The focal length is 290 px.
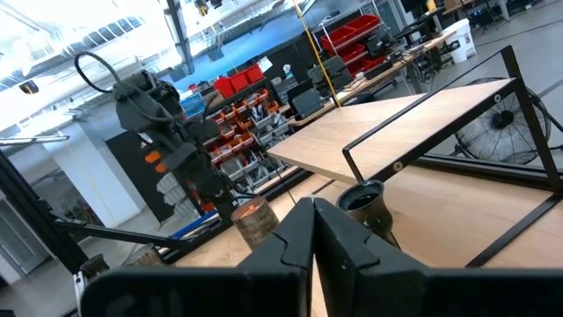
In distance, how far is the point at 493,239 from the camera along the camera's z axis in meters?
0.305

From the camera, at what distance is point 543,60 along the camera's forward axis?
2992mm

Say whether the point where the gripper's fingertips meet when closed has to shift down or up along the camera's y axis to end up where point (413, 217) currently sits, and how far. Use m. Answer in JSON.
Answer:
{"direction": "down", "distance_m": 0.064}

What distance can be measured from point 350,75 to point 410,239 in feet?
10.170

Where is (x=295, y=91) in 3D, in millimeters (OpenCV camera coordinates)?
(101, -583, 2381)

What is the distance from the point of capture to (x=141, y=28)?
11.623 ft

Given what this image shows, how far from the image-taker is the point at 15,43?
3098mm

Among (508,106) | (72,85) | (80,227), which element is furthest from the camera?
(72,85)

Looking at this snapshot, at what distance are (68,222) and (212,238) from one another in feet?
1.106

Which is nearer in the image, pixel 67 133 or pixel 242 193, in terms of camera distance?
pixel 242 193

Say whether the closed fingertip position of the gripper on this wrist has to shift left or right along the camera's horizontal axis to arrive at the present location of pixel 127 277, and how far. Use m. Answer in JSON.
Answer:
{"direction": "left", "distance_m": 0.030}

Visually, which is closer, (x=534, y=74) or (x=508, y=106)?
(x=508, y=106)

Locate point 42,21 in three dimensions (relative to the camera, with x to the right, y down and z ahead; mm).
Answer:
(-2494, -1442, 2915)

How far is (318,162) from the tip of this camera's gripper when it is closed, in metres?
0.259

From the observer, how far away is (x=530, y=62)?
312.9cm

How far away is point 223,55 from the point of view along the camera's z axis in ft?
14.861

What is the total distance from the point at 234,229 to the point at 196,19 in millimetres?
4087

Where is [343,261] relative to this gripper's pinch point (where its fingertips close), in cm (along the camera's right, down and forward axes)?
(0.4, 0.5, -4.2)

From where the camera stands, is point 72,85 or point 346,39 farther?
point 346,39

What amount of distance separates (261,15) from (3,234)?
5.178 metres

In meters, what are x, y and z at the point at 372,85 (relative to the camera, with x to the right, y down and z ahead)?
(0.789, -0.660, 2.498)

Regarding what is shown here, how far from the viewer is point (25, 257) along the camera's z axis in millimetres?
4323

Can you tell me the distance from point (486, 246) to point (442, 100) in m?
0.168

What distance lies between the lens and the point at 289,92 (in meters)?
2.372

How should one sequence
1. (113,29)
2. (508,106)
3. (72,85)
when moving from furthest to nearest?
(72,85) > (113,29) > (508,106)

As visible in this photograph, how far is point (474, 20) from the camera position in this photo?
487.6cm

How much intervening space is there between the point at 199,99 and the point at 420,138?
2.306m
